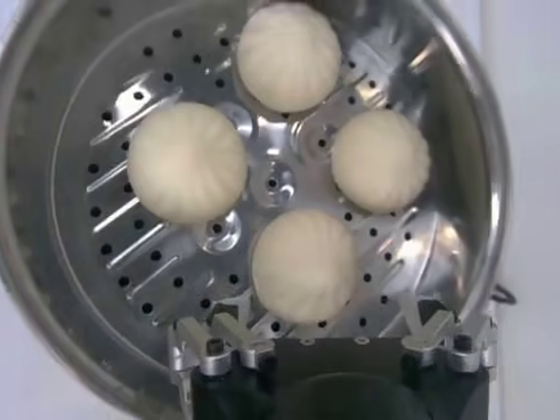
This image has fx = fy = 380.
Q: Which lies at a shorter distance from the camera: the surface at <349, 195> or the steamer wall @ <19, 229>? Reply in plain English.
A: That's the steamer wall @ <19, 229>.
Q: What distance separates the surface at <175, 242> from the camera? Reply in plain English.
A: The camera is 259 mm from the surface at <175, 242>.
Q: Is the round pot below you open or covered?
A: It is open, with nothing covering it.
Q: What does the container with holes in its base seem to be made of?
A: Shiny metal, likely stainless steel
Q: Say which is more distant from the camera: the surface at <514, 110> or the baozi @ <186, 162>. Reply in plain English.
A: It's the surface at <514, 110>.
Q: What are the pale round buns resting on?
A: The perforated base of the steamer
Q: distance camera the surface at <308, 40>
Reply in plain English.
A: Looks like 250 mm.
